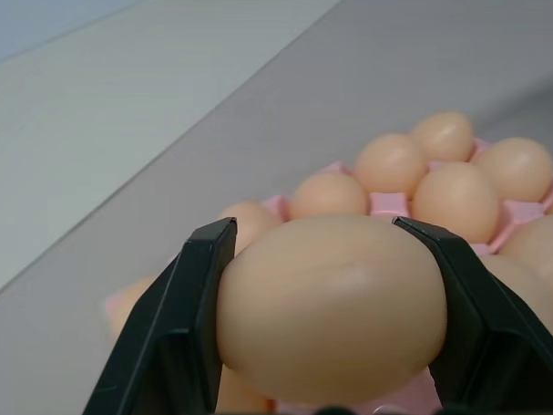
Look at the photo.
1. Checking: how far is the point at (396, 294) from my camera right now? Report lengths in millimeters.
~66 mm
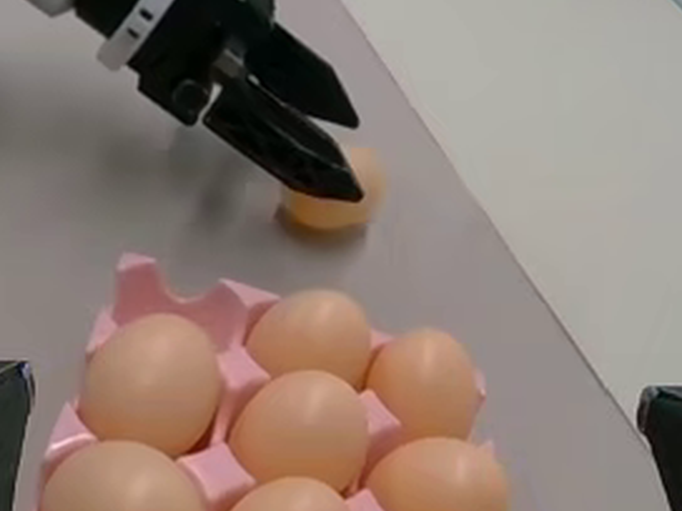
2. Checking: how far is the point at (613, 264) from my camera right now? Report lengths in millimeters.
~509 mm
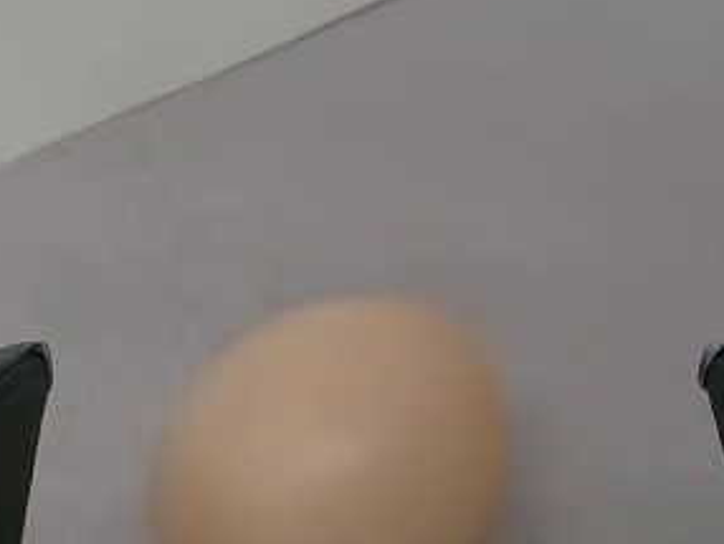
3. Checking: how far is the point at (110, 444) from my camera right now? Report lengths in millimeters.
~138 mm
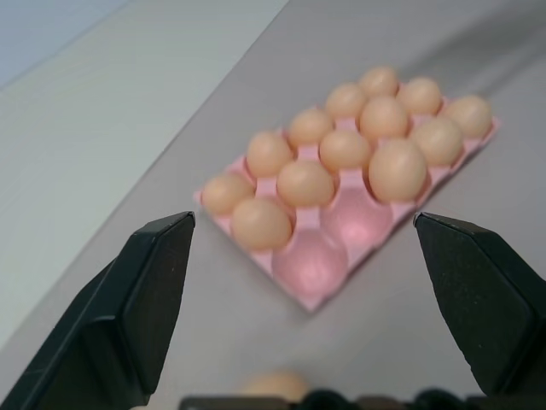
4. Checking: how far is the point at (23, 307) from my camera right now? Report lengths in millimeters.
~249 mm
